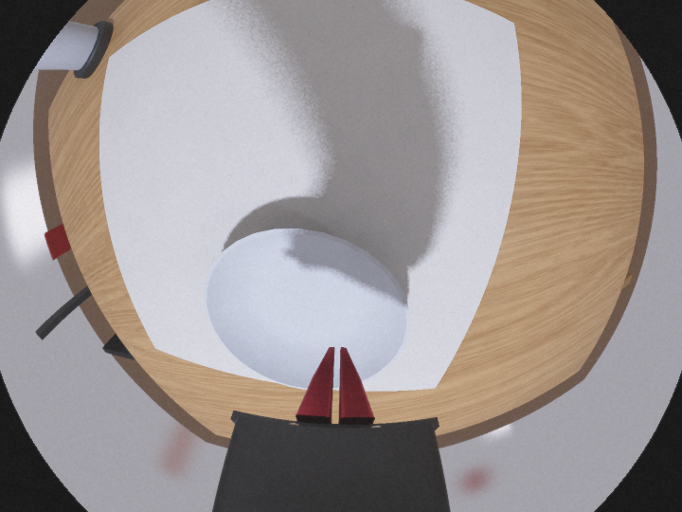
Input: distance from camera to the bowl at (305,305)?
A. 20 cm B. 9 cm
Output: A
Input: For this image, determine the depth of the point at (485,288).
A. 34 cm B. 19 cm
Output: B
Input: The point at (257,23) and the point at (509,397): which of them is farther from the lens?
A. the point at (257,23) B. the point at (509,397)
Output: B
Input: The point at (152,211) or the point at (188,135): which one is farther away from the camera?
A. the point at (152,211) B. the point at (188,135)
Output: A
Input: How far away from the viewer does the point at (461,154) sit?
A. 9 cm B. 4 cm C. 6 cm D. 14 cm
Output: D
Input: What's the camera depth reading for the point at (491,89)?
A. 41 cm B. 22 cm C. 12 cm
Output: C
